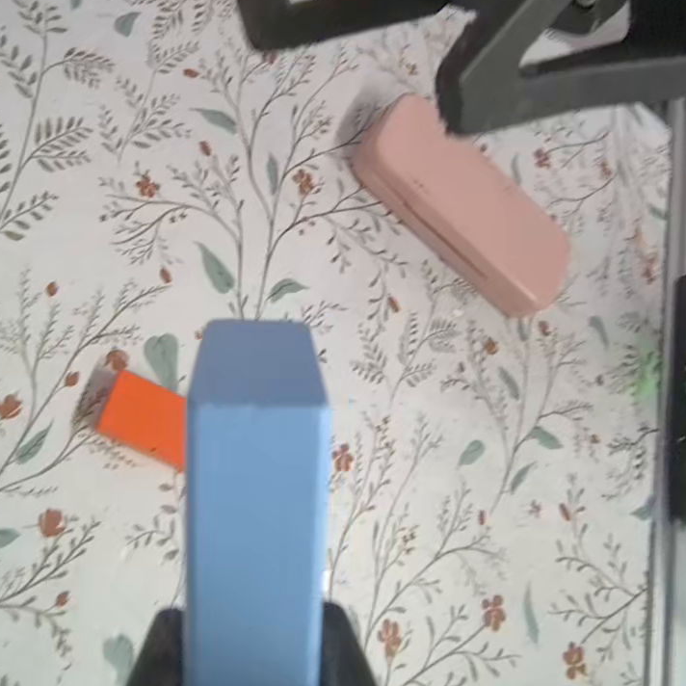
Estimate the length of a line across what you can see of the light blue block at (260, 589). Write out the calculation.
Actual size: about 1.4 cm
Opposite edges: (187, 587), (320, 591)
Size in pixels = sqrt((320 - 187)^2 + (591 - 587)^2) = 133 px
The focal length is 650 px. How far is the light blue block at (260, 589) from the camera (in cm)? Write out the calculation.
Depth = focal length * actual size / size in pixels = 650 * 1.4 / 133 = 6.8 cm
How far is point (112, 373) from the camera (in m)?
0.329
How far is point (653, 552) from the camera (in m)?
0.441
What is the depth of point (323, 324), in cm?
39.2
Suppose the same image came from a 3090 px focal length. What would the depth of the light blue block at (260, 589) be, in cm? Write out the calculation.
Depth = focal length * actual size / size in pixels = 3090 * 1.4 / 133 = 32.5 cm
